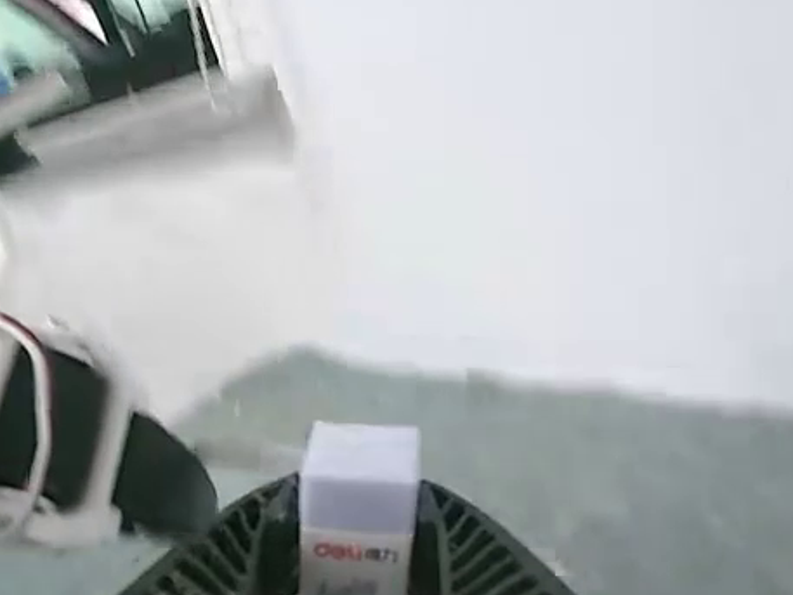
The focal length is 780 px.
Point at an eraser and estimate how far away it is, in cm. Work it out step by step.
Position in the image: (356, 575)
Edge pixels: (298, 589), (406, 591)
Apparent size = √((406 − 298)² + (591 − 589)²) = 108 px
Real size ≈ 1.6 cm
Distance from the camera = focal length × real size ÷ apparent size = 780 × 1.6 ÷ 108 = 11.6 cm
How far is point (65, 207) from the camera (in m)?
0.948
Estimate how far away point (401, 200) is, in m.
0.607
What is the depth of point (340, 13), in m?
0.570
